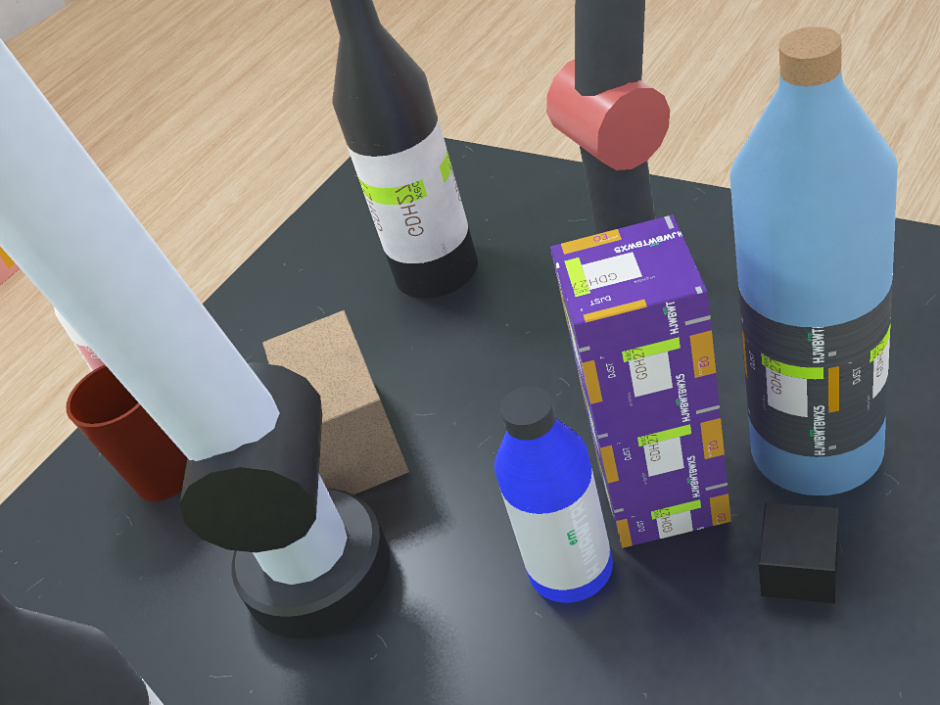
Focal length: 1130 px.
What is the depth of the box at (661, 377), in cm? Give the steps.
Actual size ≈ 7.7 cm
Edges: (584, 395), (715, 366)
Size in the image = √((715 − 584)² + (395 − 366)²) = 134 px
Distance from the camera = focal length × actual size / size in the image = 1130 × 7.7 / 134 = 64.9 cm
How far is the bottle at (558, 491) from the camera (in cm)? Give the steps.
Actual size ≈ 5.4 cm
Edges: (506, 507), (593, 481)
Size in the image = √((593 − 506)² + (507 − 481)²) = 91 px
Distance from the camera = focal length × actual size / size in the image = 1130 × 5.4 / 91 = 67.1 cm
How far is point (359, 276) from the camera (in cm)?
102.2
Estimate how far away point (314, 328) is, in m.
0.856
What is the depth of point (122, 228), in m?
0.571
